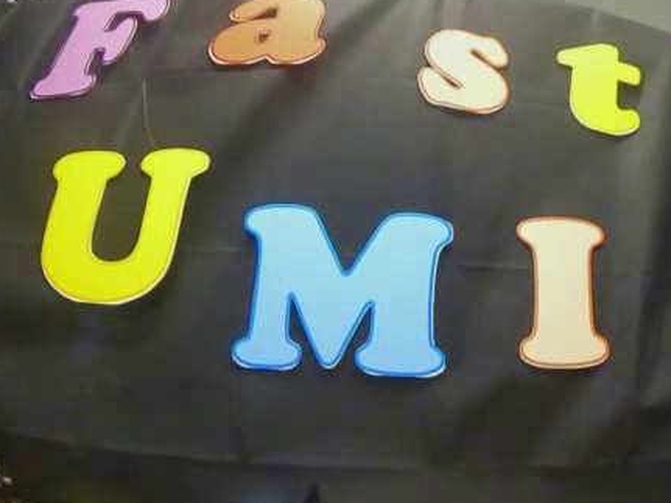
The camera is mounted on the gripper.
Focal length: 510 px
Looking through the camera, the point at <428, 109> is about 88.4 centimeters away.
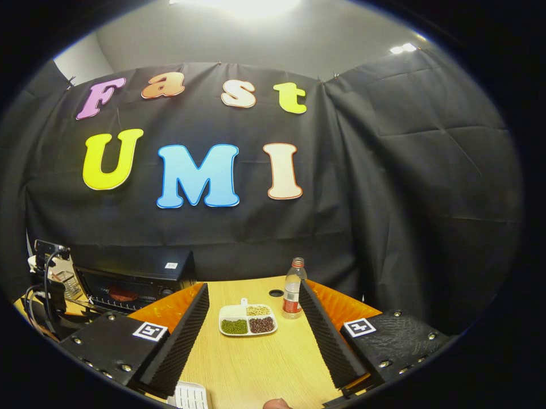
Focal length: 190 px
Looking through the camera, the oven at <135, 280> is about 29.3 centimeters away.
